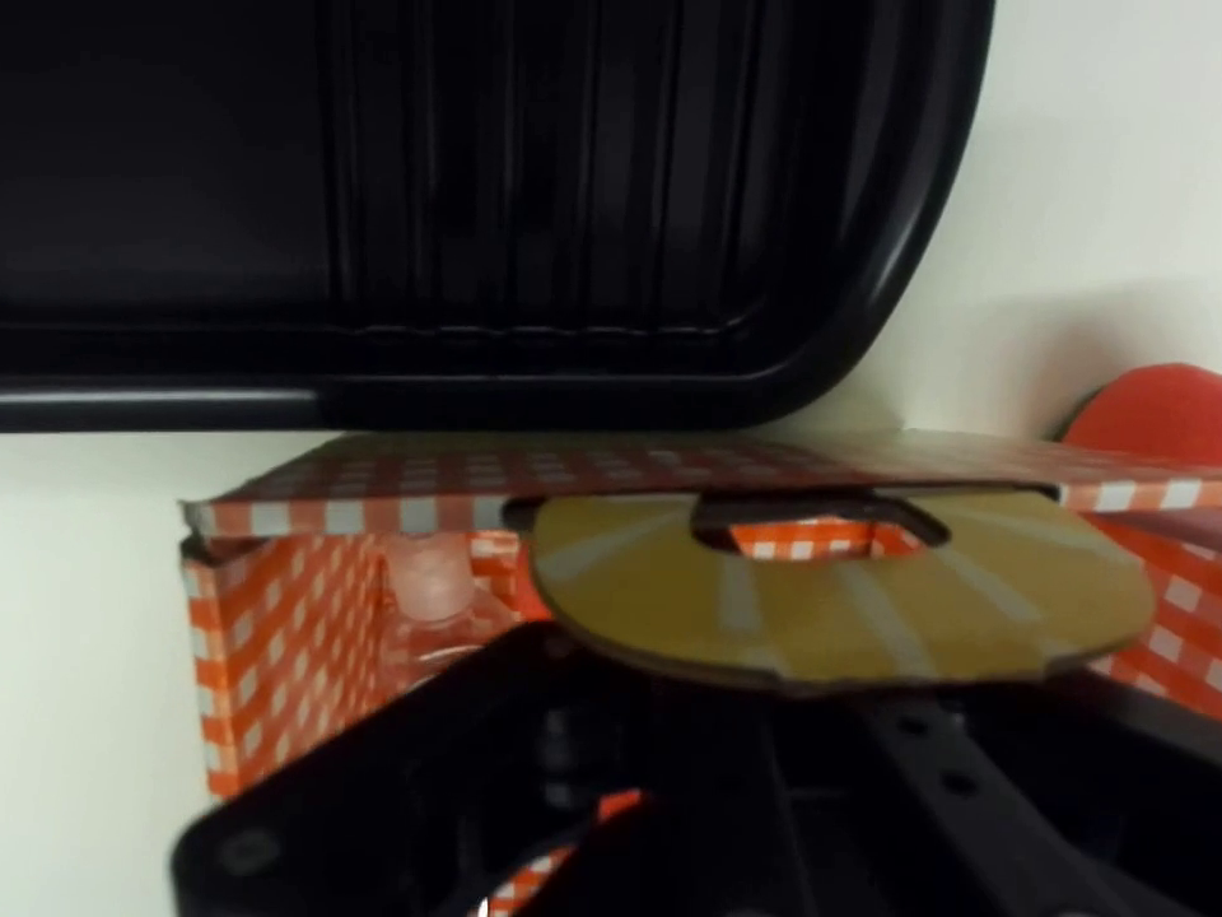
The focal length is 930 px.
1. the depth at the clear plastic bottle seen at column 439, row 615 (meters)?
0.234m.
